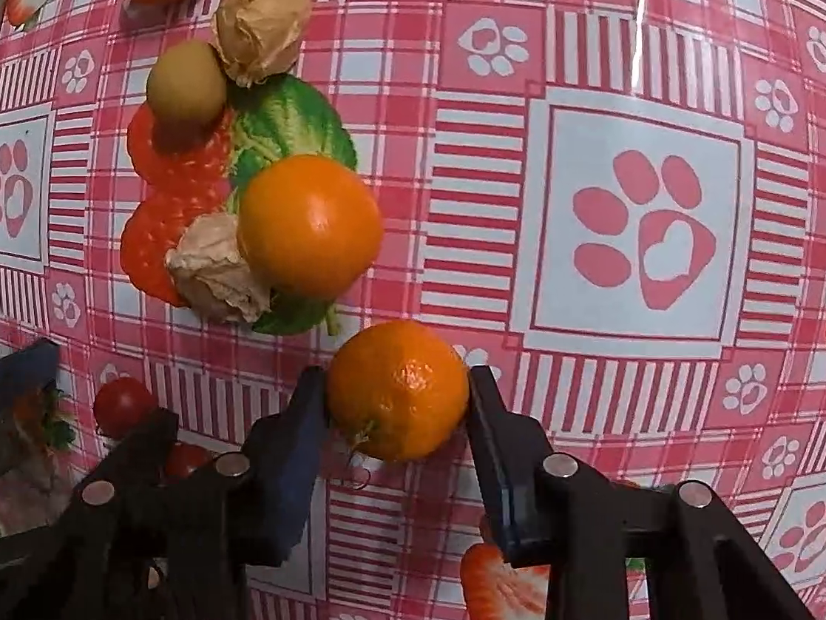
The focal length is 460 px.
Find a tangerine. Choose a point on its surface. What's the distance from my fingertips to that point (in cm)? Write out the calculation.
Where the fingertips would meet: at (400, 386), depth ≈ 12.9 cm
Tangerine: at (398, 385), depth ≈ 10.0 cm
Ahead = object depth - fingertip depth = 10.0 - 12.9 = -2.9 cm
Right of the fingertips ≈ -0.1 cm
Down from the fingertips ≈ -0.8 cm
Distance = √(ahead² + right² + down²) = √((-2.9)² + (-0.1)² + (-0.8)²) = 3.0 cm
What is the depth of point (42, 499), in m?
0.173
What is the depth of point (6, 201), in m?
0.155
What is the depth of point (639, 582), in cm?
12.6
